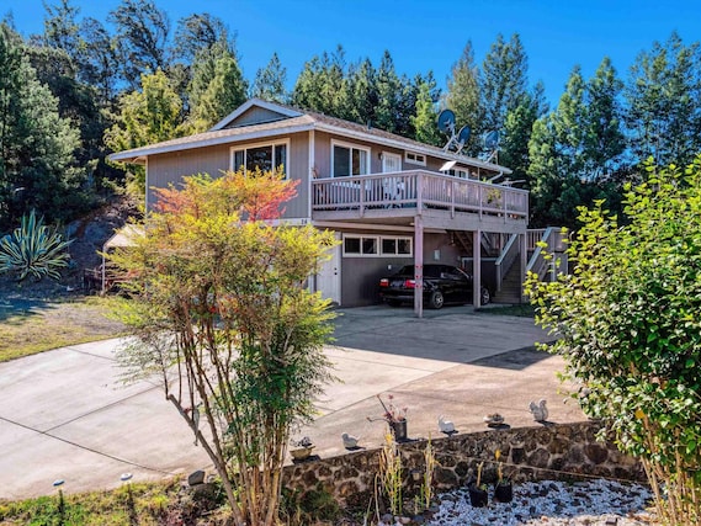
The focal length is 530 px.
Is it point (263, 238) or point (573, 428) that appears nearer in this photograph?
point (263, 238)

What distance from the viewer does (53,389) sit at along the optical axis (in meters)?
8.12

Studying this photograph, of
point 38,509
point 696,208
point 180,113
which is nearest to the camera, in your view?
point 696,208

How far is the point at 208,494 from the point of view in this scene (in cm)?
443

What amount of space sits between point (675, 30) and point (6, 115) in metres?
31.2

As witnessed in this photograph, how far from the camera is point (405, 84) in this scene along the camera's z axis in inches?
1331

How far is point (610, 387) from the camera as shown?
3.34 meters

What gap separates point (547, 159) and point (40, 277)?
2337cm

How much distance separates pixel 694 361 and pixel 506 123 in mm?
29346

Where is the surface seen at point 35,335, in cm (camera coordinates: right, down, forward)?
(-686, 158, 1148)

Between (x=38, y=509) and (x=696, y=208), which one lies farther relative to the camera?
(x=38, y=509)

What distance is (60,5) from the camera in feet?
134

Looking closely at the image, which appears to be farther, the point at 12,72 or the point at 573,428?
the point at 12,72

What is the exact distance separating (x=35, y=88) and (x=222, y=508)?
26.1 m

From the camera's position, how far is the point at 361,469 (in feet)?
15.6

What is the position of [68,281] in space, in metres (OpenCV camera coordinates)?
(-10.25, 0.67, 19.19)

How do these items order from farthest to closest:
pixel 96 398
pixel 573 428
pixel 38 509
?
pixel 96 398 > pixel 573 428 > pixel 38 509

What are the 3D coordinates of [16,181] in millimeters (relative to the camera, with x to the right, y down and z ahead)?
(-14704, -3581, 23237)

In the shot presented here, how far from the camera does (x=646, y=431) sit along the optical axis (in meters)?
3.16

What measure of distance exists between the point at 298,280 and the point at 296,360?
556mm

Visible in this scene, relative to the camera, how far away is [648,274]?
316 cm

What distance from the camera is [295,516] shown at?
4277 mm

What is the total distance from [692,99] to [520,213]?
14954mm
